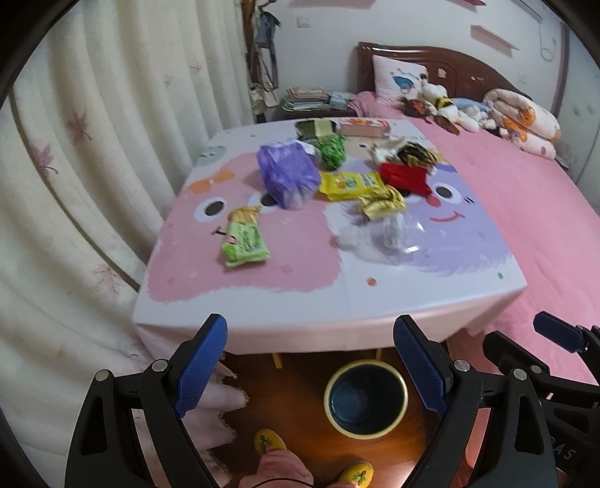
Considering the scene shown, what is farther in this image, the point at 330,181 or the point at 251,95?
the point at 251,95

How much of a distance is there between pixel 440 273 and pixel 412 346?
24.2 centimetres

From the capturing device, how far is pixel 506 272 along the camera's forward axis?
10.65 inches

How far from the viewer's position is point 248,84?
1095 millimetres

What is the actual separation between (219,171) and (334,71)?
1443mm

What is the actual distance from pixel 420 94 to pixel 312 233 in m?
1.443

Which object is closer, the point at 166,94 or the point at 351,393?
the point at 166,94

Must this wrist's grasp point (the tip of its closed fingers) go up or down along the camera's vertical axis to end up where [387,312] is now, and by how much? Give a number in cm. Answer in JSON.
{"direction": "down", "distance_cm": 3.2}

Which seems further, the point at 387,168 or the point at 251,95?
the point at 251,95

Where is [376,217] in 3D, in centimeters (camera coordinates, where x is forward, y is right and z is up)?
(35.4, 11.1, 6.0)

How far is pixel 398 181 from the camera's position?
1.287 ft

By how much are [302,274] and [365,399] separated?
0.689m

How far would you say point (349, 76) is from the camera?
1316mm

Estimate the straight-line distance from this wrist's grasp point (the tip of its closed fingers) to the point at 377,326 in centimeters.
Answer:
16.9

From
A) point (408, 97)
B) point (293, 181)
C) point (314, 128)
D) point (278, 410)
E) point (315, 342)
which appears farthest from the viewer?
point (408, 97)

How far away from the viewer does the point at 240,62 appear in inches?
36.77

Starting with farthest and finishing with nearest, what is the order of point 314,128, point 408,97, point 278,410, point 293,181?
point 408,97, point 278,410, point 314,128, point 293,181

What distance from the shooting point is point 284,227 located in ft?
1.170

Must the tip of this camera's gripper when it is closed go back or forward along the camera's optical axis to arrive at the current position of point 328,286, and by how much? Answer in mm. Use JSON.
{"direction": "forward", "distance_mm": 159}

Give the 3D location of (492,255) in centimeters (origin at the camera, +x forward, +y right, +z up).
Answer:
(29.2, 30.4, 0.0)

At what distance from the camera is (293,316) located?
268 mm

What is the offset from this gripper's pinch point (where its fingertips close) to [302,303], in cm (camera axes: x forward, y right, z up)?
(14.7, -0.4, -2.3)

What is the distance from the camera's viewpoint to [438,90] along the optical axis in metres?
1.024

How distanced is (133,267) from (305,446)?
2.632 feet

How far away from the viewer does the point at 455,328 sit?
0.321 meters

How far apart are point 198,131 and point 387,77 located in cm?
124.5

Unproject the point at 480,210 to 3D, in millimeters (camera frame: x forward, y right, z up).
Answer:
(356, 339, 87)
